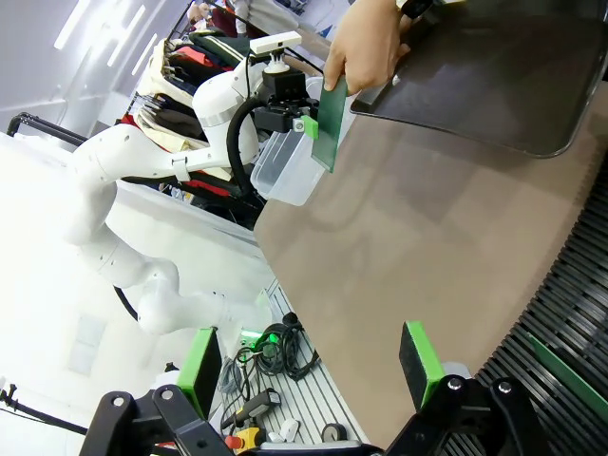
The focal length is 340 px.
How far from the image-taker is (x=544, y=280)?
0.991 ft

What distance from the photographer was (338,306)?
59.9 cm

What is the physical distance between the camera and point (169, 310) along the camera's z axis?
0.837 metres

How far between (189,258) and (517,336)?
6.352 feet

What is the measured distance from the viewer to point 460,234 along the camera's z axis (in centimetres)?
44.0

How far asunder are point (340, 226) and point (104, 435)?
628 mm

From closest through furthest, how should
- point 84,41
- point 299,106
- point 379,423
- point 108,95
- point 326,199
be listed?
point 379,423, point 299,106, point 326,199, point 84,41, point 108,95

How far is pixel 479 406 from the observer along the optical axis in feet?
0.300

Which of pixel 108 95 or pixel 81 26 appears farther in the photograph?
pixel 108 95

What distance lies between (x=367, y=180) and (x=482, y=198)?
27.5 centimetres

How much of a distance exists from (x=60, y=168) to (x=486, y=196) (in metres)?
1.955

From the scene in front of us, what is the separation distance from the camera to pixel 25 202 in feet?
4.786

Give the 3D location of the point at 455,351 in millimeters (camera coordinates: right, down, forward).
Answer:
(185, 142, 379)

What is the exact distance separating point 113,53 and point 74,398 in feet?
14.818

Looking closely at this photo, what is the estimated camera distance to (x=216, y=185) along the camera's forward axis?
83.08 inches

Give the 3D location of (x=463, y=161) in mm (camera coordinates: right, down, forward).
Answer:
(240, -114, 478)

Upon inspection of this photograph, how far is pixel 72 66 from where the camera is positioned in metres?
2.875

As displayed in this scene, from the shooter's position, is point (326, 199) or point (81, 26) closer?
point (326, 199)

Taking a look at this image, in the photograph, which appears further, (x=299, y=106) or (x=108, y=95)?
(x=108, y=95)

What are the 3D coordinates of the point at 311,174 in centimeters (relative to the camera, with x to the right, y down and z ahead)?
(1.4, -14.5, 80.2)

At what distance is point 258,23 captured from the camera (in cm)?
267.0

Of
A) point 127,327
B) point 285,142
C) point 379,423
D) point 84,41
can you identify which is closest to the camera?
point 379,423

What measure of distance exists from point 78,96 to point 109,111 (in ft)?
5.190
